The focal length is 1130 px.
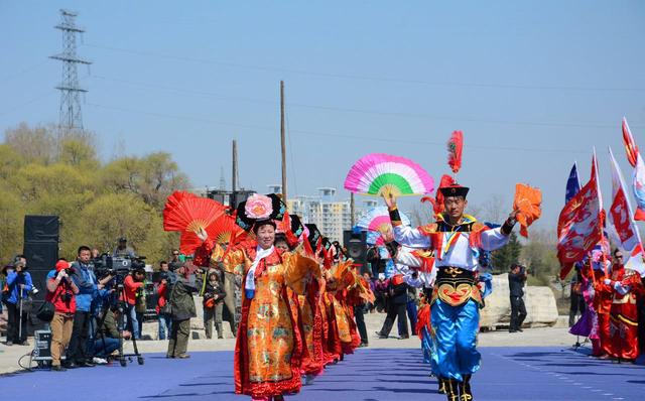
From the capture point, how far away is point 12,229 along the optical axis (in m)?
51.0

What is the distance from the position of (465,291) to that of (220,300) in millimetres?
13233

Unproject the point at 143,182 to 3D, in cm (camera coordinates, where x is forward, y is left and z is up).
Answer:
(5906, 936, 92)

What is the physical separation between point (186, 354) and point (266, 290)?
9.43m

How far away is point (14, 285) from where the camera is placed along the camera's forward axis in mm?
21625

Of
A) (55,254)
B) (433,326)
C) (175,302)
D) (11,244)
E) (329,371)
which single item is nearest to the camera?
(433,326)

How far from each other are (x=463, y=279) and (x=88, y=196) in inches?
1851

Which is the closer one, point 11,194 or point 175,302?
point 175,302

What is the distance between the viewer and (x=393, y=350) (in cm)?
2098

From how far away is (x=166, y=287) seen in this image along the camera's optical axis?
21.5 m

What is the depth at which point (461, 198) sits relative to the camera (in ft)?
33.5

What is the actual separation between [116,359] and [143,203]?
39320 mm

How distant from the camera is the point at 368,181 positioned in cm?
1316

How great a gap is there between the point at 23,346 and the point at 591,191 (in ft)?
38.0

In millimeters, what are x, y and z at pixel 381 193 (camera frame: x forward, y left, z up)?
(11461, -599, 67)

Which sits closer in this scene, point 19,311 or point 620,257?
point 620,257

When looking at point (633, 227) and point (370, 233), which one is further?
point (370, 233)

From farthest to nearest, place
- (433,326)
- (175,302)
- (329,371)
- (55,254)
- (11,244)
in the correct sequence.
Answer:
(11,244)
(55,254)
(175,302)
(329,371)
(433,326)

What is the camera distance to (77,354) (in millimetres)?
16906

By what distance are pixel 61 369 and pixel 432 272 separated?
6293 mm

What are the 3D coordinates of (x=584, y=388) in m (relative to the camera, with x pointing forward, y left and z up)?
(12.82, -2.97, -2.14)

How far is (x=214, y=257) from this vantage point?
10.4 meters

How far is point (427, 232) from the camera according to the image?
10.2 meters
